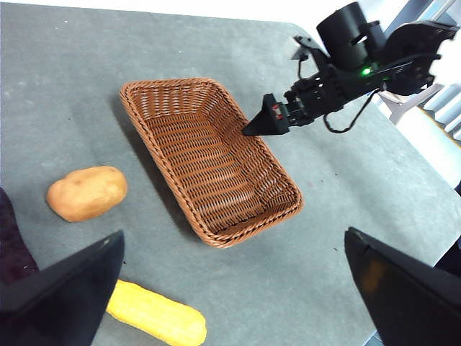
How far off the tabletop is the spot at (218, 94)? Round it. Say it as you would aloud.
Six centimetres.

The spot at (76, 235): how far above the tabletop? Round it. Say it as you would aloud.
Zero centimetres.

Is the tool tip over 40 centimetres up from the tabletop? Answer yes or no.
No.

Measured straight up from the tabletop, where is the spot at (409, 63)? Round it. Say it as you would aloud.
Twenty-nine centimetres.

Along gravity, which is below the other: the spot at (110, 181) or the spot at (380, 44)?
The spot at (110, 181).

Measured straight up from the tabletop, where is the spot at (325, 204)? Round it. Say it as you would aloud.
Zero centimetres.

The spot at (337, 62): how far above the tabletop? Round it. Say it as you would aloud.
Twenty-four centimetres.

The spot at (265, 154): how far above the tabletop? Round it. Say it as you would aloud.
Six centimetres.

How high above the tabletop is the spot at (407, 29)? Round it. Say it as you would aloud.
Thirty-two centimetres.

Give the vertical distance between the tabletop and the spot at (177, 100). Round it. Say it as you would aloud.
Three centimetres.

